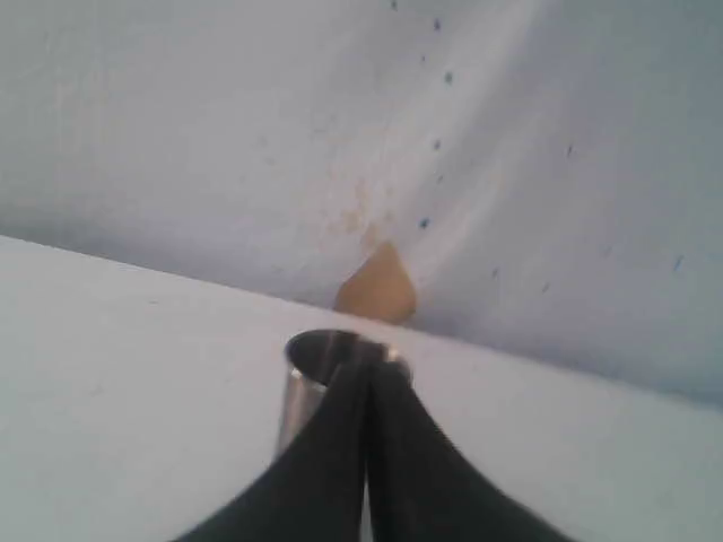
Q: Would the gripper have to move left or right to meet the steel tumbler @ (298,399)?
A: Left.
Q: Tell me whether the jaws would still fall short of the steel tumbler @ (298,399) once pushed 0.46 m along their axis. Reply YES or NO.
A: NO.
